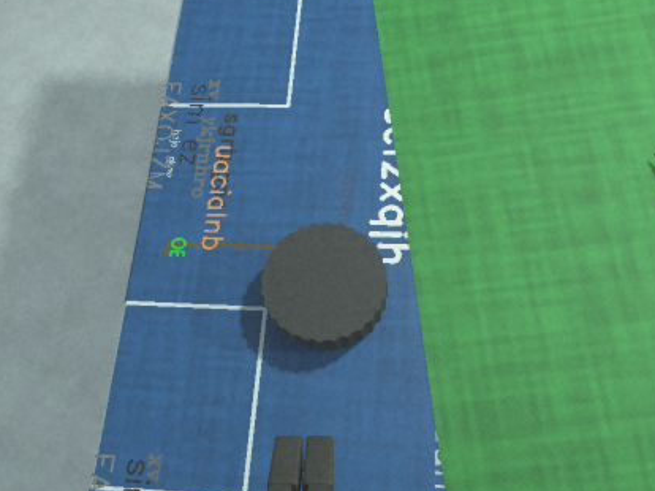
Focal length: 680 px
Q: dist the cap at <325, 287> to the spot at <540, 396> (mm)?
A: 105 mm
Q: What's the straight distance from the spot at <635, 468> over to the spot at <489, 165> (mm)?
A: 152 mm
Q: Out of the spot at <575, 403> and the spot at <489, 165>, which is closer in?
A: The spot at <575, 403>
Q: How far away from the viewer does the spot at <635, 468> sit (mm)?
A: 276 mm
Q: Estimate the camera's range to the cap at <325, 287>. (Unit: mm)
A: 302 mm
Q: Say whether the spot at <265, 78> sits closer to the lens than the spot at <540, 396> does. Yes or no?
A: No
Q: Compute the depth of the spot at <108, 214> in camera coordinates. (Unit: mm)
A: 1056 mm
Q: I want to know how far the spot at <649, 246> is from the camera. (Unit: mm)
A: 314 mm
